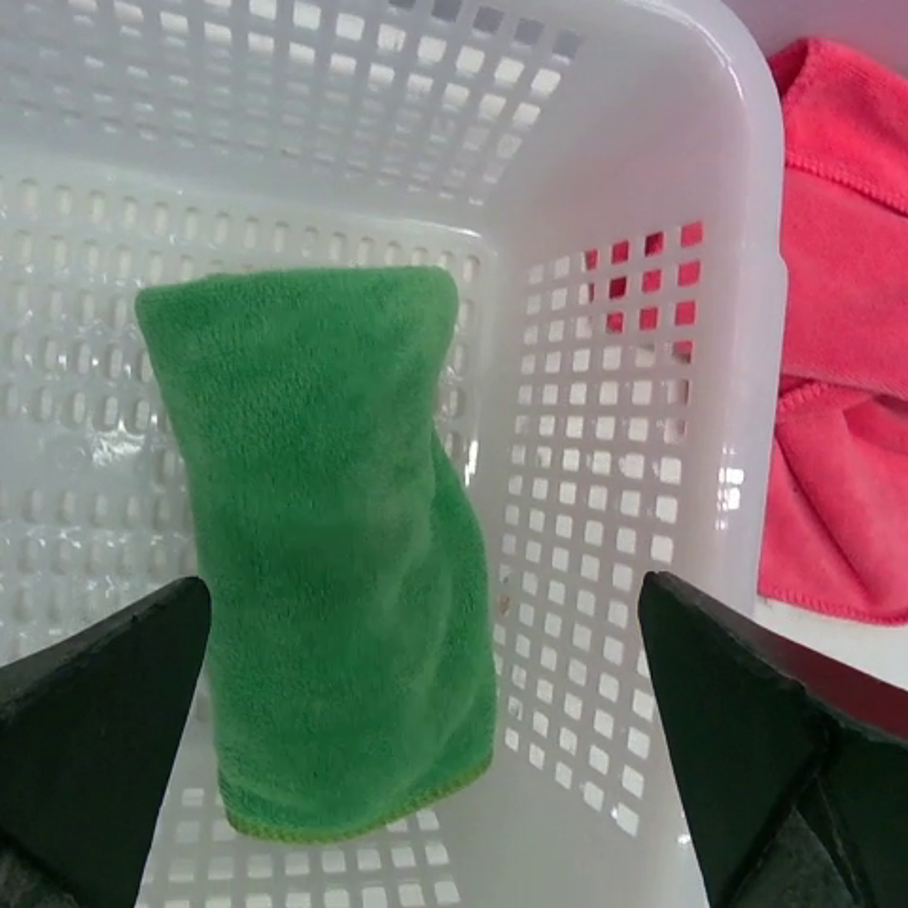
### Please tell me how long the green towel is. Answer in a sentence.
Along its longest axis, the green towel measures 6.0 inches.

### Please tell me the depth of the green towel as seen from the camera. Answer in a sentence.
The range from the camera to the green towel is 7.3 inches.

